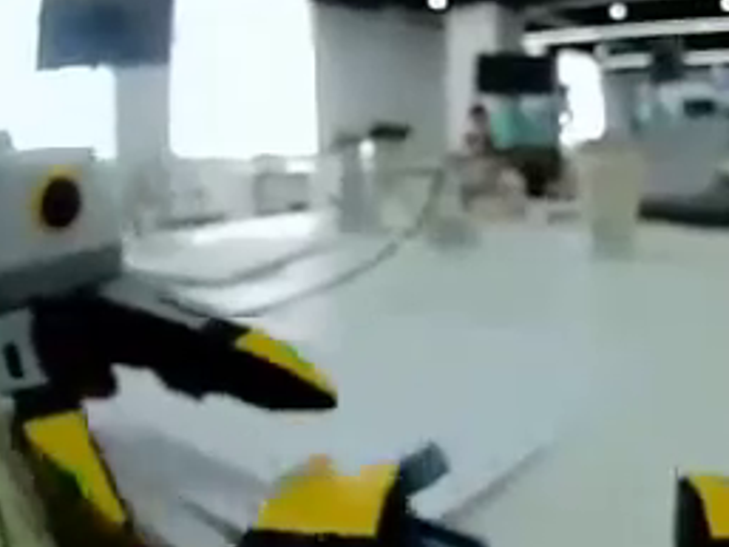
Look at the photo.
Tell me how far into the scene the point at <494, 358> sits, measured from the camera.
[A] 10.0cm
[B] 40.4cm
[C] 20.1cm
[D] 4.9cm
Answer:
[B] 40.4cm
Which is the more faraway one, the point at <585, 270> or the point at <225, 418>?
[A] the point at <225, 418>
[B] the point at <585, 270>
Answer:
[B] the point at <585, 270>
Depth reading at the point at <168, 77>?
[A] 1552.6cm
[B] 256.7cm
[C] 467.6cm
[D] 852.1cm
Answer:
[C] 467.6cm
Estimate the camera's range to the point at <163, 174>.
[A] 467.8cm
[B] 963.6cm
Answer:
[A] 467.8cm
what is distance between the point at <168, 77> and the point at <58, 307>
[A] 332.7cm
[B] 223.6cm
[C] 494.8cm
[D] 735.9cm
Answer:
[C] 494.8cm
Estimate the distance between the camera and the point at <58, 307>.
[A] 24.6cm
[B] 17.5cm
Answer:
[A] 24.6cm
